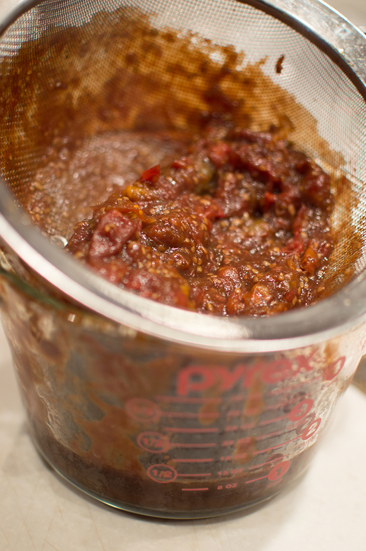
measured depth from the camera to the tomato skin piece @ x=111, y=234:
25.1 centimetres
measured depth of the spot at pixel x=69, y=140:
36.8 centimetres
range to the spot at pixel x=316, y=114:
35.9 centimetres
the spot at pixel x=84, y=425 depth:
23.5 centimetres
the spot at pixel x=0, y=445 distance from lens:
28.1 centimetres
